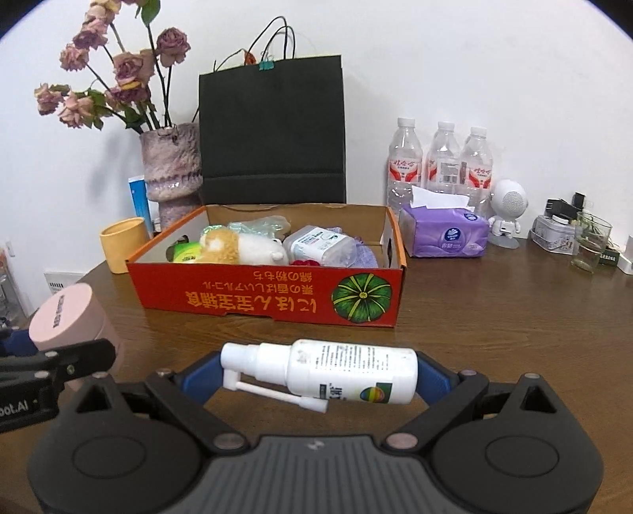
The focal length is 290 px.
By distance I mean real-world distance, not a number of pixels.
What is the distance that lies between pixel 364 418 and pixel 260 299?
0.163m

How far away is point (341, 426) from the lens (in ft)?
0.673

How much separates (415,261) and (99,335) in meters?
0.425

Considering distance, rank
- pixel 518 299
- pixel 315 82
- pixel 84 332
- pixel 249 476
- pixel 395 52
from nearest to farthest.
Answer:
pixel 249 476 < pixel 84 332 < pixel 518 299 < pixel 315 82 < pixel 395 52

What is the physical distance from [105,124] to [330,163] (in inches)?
25.52

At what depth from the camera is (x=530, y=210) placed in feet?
1.727

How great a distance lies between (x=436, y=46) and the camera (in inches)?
15.49

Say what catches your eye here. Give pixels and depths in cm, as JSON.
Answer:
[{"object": "white spray bottle", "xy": [340, 370], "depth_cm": 12.0}, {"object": "purple tissue pack", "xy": [445, 235], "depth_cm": 43.1}]

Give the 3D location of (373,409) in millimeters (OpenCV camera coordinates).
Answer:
(45, 99, 218)

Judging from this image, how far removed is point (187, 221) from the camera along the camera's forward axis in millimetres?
449

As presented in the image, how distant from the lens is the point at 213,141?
0.448 metres

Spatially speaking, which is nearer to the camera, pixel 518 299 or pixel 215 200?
pixel 518 299

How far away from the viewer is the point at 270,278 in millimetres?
291

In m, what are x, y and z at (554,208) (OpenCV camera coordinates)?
(0.532, -0.173, 0.480)

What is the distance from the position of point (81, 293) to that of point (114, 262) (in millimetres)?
373

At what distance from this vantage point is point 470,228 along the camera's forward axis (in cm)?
42.2

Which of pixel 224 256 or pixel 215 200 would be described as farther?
pixel 215 200

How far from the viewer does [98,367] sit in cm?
13.2
